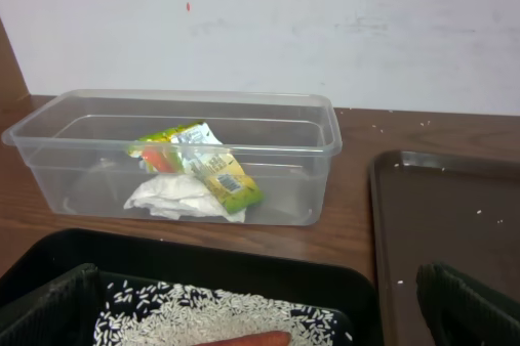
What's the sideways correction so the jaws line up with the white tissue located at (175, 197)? Left by 86mm.
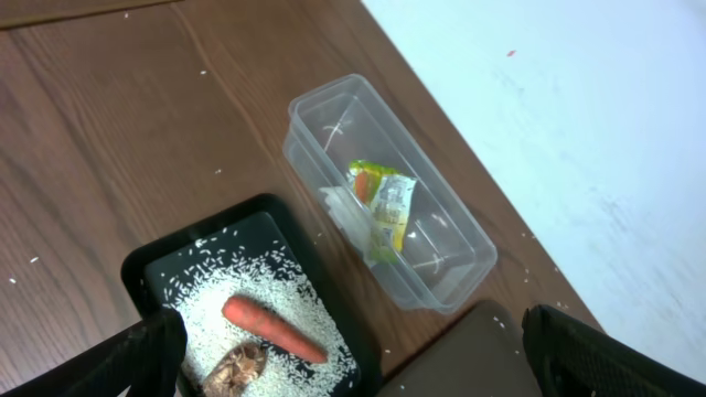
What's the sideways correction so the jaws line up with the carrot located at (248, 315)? Left by 117mm.
